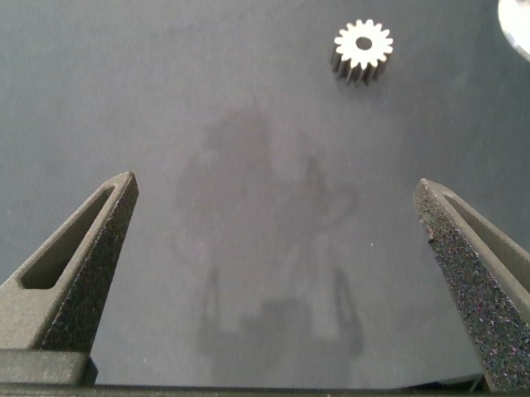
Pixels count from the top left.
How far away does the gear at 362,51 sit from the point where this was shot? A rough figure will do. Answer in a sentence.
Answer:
Seen from the camera, the gear at 362,51 lies at a depth of 13 in.
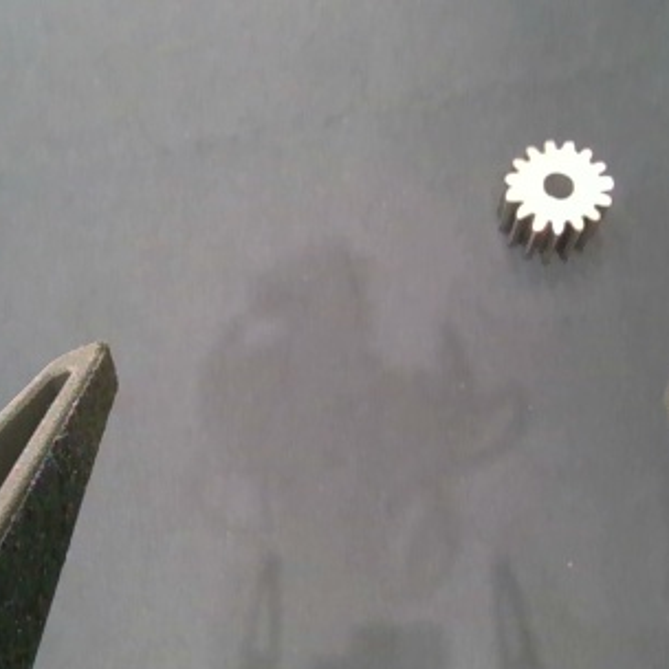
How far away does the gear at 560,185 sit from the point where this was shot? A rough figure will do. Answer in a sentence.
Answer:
Seen from the camera, the gear at 560,185 lies at a depth of 14 in.
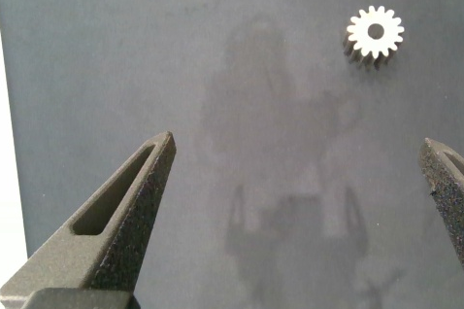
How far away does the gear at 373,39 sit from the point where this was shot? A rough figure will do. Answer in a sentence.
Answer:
Seen from the camera, the gear at 373,39 lies at a depth of 12 in.
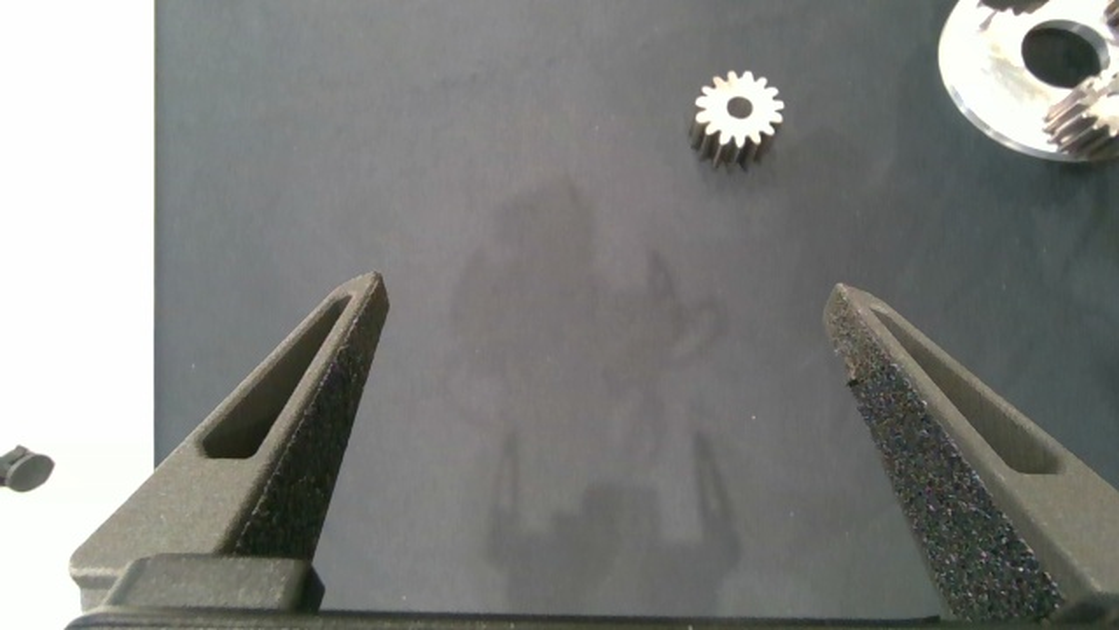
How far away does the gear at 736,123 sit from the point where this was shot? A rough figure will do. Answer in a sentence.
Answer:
Seen from the camera, the gear at 736,123 lies at a depth of 13 in.
